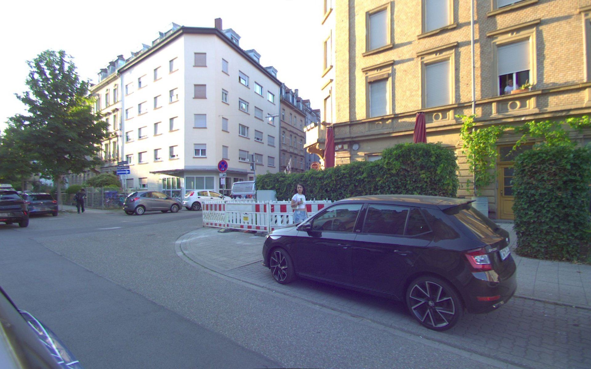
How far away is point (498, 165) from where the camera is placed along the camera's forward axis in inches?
507

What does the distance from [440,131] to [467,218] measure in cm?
1210

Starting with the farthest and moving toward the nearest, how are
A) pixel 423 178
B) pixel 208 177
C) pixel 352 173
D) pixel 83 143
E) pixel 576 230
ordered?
1. pixel 208 177
2. pixel 83 143
3. pixel 352 173
4. pixel 423 178
5. pixel 576 230

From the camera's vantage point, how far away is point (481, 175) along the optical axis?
12.9 metres

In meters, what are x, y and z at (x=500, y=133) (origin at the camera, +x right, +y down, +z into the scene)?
(8.57, -1.97, 12.54)

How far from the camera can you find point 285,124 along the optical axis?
152 feet

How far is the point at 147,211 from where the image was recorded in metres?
19.2

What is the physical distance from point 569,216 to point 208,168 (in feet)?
87.8

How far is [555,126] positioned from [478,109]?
105 inches

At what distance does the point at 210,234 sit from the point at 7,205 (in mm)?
7587

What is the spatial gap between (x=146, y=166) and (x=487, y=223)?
118 feet

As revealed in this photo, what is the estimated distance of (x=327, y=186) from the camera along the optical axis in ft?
32.2

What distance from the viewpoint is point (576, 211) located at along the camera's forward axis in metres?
6.00

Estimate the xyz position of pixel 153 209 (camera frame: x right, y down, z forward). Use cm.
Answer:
(-871, 159, 1948)

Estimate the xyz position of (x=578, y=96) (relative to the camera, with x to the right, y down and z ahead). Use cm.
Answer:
(1042, -307, 1111)

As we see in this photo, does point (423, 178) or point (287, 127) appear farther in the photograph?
point (287, 127)

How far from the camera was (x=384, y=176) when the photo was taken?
8499 millimetres

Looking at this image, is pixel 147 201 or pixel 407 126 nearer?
pixel 407 126

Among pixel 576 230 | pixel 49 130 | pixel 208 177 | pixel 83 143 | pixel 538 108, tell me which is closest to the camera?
pixel 576 230

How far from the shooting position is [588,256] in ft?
19.4

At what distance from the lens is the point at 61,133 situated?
63.6 feet

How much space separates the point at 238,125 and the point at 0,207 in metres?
23.8
